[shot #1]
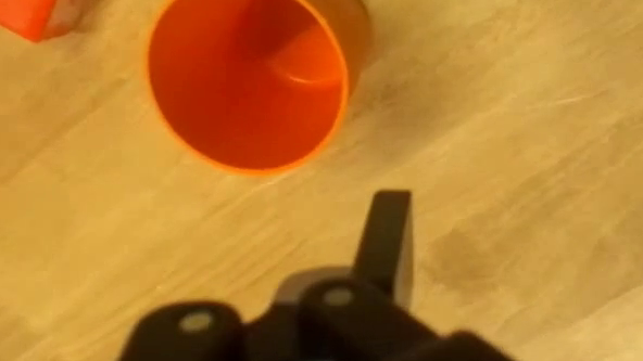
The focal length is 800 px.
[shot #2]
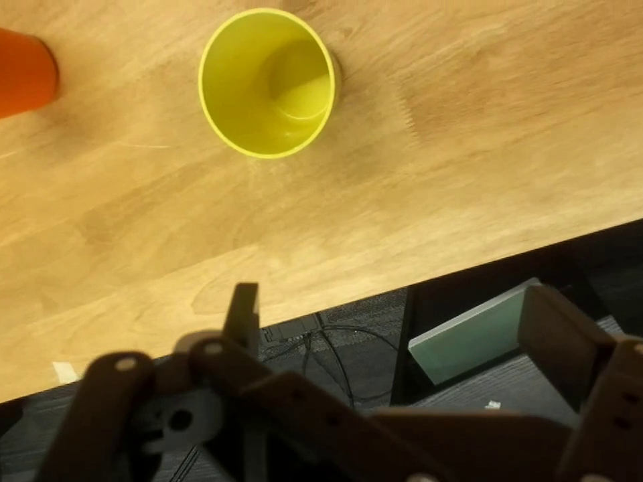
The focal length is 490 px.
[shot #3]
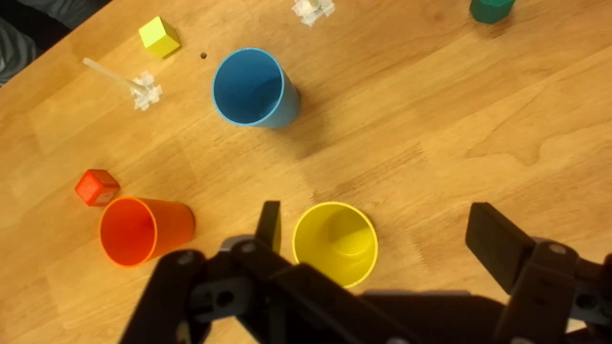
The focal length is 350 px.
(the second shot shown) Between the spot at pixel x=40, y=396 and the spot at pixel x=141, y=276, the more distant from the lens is the spot at pixel x=40, y=396.
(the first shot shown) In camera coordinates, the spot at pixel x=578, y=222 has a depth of 37.4 cm.
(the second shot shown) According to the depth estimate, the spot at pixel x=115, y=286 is 43.6 cm from the camera.
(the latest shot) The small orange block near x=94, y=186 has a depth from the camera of 46.2 cm.
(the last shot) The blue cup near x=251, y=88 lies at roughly 40.5 cm from the camera.
